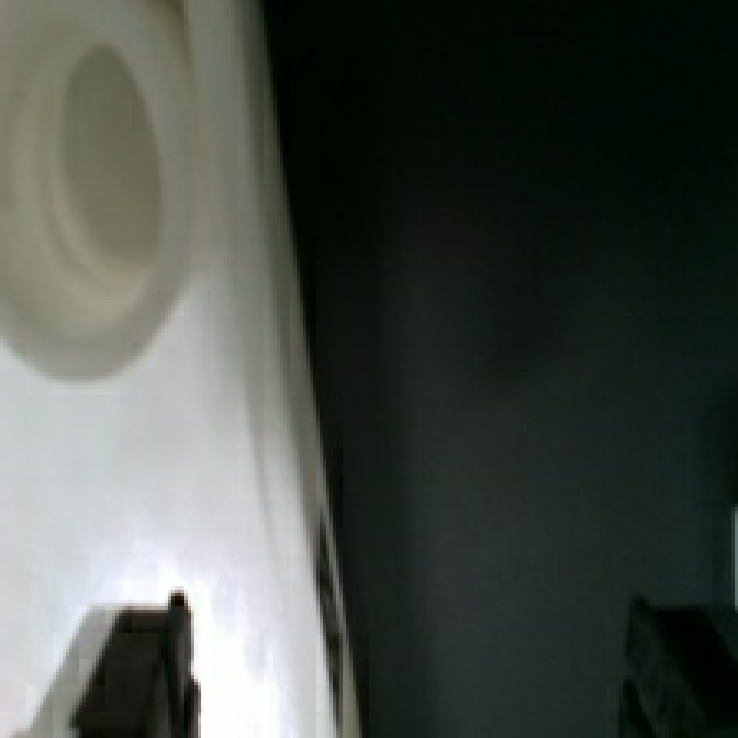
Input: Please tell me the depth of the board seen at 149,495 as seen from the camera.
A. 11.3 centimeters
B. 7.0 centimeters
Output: A. 11.3 centimeters
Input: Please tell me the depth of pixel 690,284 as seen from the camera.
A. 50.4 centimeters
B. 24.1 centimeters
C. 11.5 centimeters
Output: C. 11.5 centimeters
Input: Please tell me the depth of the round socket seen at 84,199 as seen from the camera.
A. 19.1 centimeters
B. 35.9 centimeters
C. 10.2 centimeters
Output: C. 10.2 centimeters
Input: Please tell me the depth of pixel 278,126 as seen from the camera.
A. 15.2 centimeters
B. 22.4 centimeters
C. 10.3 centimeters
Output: C. 10.3 centimeters
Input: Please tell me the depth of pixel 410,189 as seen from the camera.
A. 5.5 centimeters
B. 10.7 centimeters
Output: B. 10.7 centimeters
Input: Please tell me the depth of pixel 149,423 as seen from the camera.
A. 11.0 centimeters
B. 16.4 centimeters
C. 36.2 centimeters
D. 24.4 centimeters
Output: A. 11.0 centimeters
